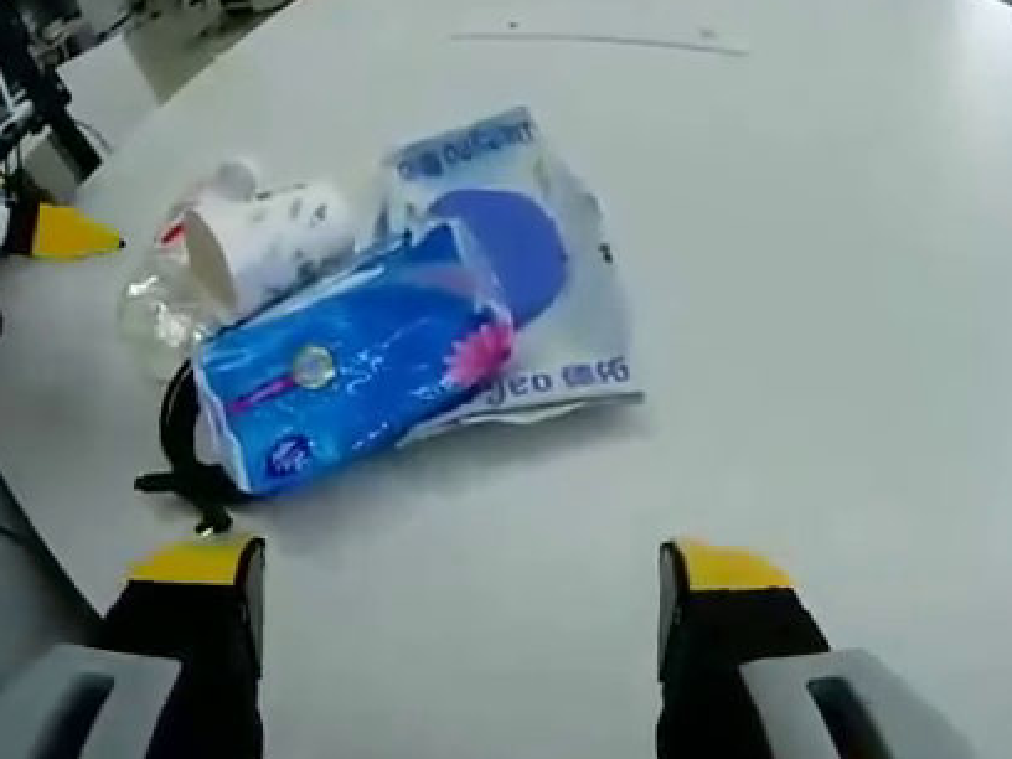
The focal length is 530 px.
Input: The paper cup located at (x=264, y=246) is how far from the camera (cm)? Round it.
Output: Its depth is about 25 centimetres.
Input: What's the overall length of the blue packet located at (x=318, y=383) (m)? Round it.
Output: Approximately 0.14 metres.
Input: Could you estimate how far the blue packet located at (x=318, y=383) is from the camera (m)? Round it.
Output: 0.21 metres from the camera.
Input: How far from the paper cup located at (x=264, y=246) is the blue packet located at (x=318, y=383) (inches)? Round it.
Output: Straight line: 3 inches.
